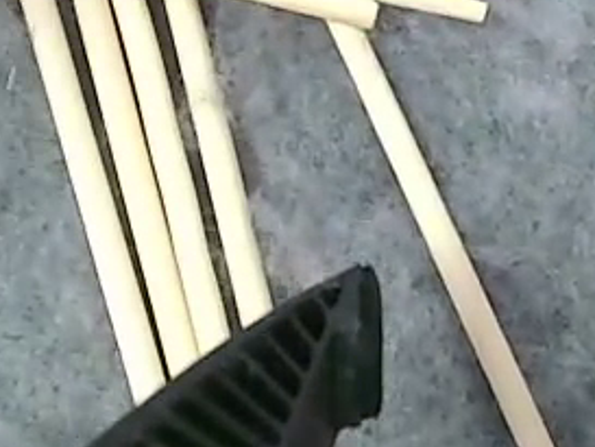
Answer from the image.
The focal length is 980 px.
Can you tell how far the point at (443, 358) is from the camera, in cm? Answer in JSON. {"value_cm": 17.3}
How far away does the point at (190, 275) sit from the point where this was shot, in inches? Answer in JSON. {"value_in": 6.7}
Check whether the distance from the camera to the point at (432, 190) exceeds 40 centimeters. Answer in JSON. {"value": false}
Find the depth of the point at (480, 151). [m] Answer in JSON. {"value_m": 0.179}
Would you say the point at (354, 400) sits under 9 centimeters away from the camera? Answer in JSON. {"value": false}
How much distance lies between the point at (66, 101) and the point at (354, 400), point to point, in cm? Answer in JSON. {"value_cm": 8.2}
